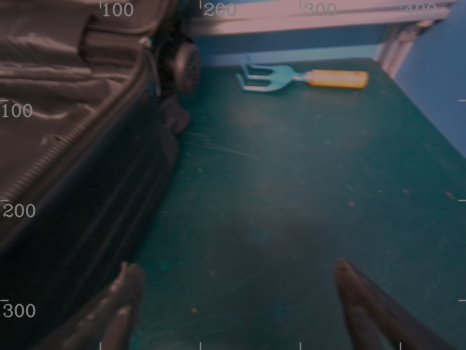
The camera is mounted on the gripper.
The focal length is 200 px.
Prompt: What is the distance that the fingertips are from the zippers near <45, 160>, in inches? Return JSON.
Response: {"value_in": 4.1}

